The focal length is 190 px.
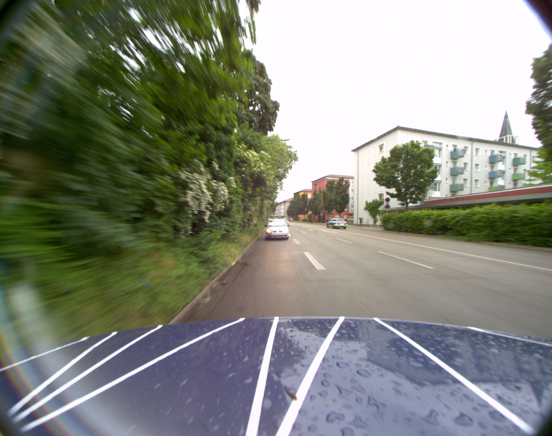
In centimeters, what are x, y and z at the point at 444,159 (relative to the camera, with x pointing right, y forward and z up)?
(2746, 3180, 991)

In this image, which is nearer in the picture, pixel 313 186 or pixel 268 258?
pixel 268 258

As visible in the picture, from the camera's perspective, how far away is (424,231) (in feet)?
60.3

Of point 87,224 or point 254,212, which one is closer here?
point 87,224

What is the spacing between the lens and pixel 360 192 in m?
37.6

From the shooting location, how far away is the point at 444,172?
3187 cm

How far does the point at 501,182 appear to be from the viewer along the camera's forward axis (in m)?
35.9

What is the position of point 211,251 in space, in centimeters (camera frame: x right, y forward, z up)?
(-209, 614, -99)

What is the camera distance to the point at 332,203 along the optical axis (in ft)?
165

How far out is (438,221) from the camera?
16542mm

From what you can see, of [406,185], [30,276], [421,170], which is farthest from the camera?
[406,185]

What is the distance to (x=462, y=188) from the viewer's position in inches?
1249

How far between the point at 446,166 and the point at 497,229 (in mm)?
25950

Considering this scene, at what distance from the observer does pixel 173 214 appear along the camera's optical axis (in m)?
4.71

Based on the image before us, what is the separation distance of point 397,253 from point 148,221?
9.47 metres

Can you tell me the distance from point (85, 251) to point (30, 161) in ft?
4.41

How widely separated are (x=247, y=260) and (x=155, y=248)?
4221mm

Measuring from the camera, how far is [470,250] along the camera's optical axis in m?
9.49

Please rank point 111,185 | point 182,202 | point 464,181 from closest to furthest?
point 111,185 → point 182,202 → point 464,181

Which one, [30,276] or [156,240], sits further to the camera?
[156,240]

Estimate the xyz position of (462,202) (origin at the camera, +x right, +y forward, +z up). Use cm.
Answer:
(1655, 1727, 154)

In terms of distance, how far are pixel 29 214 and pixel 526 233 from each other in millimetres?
18829

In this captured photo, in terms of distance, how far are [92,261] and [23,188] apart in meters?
1.09
